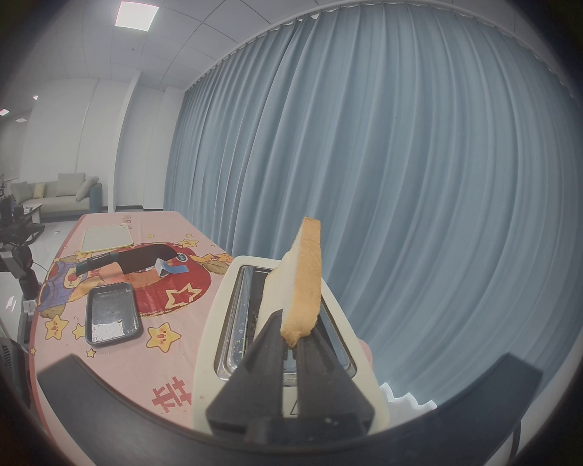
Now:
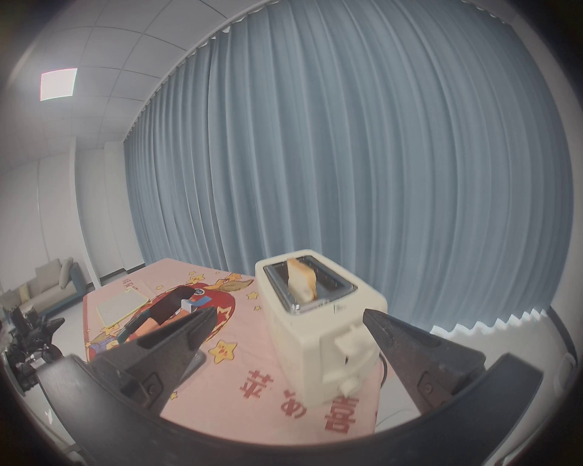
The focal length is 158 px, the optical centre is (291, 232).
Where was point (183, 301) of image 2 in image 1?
[158, 261]
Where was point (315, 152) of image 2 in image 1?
[366, 161]
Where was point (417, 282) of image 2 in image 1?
[416, 342]
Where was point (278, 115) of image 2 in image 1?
[340, 110]
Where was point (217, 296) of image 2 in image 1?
[196, 271]
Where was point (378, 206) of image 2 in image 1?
[410, 245]
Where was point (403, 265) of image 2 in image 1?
[409, 318]
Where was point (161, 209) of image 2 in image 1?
[195, 166]
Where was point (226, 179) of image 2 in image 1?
[264, 158]
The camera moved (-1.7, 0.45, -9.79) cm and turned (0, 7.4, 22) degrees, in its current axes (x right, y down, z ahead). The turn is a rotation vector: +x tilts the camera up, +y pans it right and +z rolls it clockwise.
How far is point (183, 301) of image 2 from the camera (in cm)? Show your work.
Same point in image 1: (158, 261)
Lens distortion: too large to triangulate
Depth by eye ≈ 39.0 cm
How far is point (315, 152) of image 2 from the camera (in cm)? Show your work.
Same point in image 1: (366, 161)
Lens distortion: too large to triangulate
Depth by eye ≈ 81.9 cm
